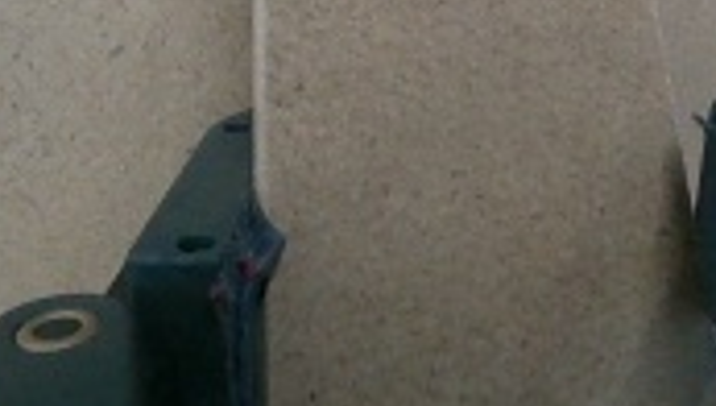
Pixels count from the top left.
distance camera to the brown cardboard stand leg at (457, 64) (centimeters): 9.0
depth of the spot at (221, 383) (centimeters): 7.2
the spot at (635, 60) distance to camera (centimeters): 9.5
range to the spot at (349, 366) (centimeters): 8.2
